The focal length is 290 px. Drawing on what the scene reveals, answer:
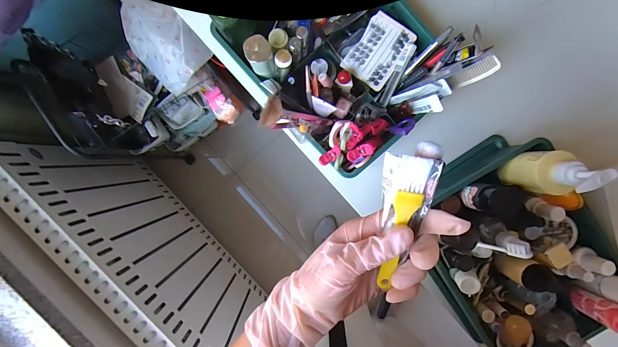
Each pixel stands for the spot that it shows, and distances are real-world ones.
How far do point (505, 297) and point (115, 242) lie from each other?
2.642 ft

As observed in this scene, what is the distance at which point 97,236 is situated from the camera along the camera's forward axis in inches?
26.00

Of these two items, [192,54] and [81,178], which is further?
[81,178]

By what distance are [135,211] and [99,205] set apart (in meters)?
0.111

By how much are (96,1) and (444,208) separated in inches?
34.00

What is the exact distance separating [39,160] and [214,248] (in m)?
0.562

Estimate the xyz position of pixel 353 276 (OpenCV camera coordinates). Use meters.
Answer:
(0.034, 0.079, 0.222)

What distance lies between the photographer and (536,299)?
41.8cm

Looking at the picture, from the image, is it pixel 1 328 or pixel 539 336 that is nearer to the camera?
pixel 539 336

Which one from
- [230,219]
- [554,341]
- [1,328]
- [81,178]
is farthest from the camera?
[230,219]

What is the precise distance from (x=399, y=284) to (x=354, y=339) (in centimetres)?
35.8

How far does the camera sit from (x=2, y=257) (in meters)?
0.537

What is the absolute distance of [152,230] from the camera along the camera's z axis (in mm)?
836

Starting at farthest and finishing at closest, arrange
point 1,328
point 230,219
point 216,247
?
point 230,219
point 216,247
point 1,328

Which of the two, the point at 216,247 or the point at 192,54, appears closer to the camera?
the point at 192,54

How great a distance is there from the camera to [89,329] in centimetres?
58.0

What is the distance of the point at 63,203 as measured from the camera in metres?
0.655

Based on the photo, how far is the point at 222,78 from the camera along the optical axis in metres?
0.655

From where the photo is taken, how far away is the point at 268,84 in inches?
15.21

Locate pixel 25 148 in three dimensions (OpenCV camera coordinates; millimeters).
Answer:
(-666, -59, 680)

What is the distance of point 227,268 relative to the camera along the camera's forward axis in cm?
103.8

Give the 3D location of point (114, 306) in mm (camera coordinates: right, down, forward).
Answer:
(-409, 280, 610)

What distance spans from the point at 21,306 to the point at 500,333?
817mm
